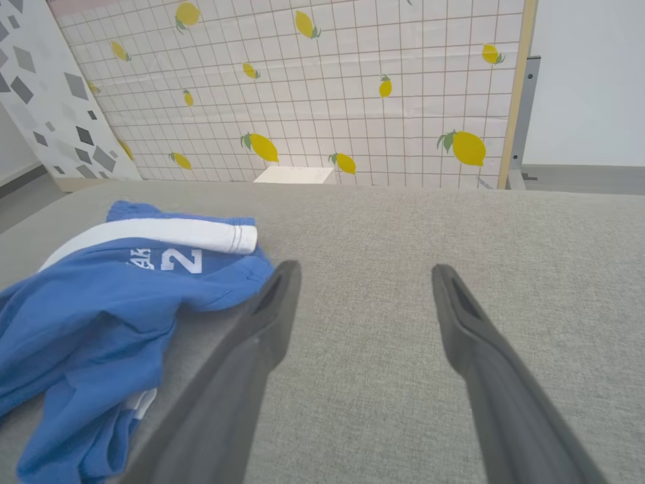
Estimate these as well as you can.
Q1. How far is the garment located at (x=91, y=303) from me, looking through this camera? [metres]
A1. 0.210

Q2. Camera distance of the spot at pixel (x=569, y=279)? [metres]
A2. 0.231

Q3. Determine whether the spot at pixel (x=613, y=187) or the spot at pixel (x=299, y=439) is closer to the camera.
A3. spot at pixel (x=299, y=439)

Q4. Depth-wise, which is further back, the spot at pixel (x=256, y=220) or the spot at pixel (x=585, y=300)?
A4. spot at pixel (x=256, y=220)

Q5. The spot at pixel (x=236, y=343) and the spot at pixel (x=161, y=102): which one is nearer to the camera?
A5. spot at pixel (x=236, y=343)

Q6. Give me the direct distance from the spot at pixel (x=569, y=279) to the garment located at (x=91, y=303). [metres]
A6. 0.324

